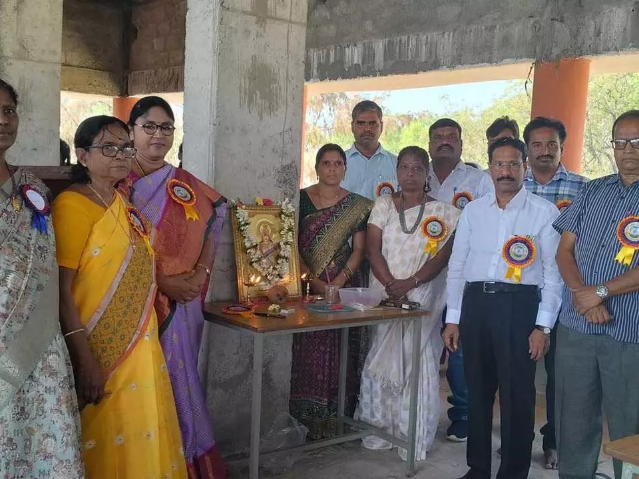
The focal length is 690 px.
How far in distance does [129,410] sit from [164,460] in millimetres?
263

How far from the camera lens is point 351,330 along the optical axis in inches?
177

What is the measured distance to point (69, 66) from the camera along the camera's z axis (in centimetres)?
1104

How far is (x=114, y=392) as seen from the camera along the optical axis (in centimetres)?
270

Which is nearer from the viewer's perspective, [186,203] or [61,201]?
[61,201]

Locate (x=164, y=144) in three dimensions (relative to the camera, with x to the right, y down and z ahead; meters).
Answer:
(-0.73, -0.45, 3.22)

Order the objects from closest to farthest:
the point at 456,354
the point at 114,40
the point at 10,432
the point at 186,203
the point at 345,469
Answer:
the point at 10,432, the point at 186,203, the point at 345,469, the point at 456,354, the point at 114,40

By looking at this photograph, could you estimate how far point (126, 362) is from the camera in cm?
273

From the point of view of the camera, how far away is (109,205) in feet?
8.93

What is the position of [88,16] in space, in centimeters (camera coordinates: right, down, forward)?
(-382, -369, 1137)

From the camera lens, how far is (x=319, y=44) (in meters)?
7.97

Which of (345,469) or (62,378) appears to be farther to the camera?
(345,469)

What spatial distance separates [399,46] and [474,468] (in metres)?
4.62

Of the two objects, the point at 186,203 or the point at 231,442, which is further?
the point at 231,442

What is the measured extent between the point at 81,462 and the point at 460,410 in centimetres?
280

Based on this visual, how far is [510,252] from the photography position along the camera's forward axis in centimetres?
351

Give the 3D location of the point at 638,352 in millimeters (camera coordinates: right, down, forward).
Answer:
(1420, 506, 3097)

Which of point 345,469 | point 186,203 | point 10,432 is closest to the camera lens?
point 10,432

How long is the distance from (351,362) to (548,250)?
5.11ft

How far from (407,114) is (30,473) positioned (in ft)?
51.0

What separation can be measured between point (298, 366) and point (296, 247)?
836mm

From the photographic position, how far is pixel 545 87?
589cm

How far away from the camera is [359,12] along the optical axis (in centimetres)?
748
